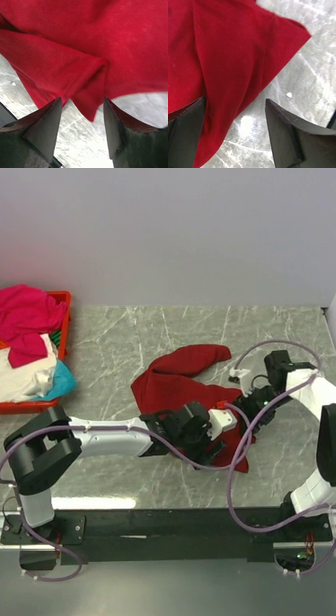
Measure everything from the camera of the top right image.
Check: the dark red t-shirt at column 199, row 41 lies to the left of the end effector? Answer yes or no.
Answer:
yes
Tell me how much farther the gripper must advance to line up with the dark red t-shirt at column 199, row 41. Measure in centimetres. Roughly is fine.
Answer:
4 centimetres
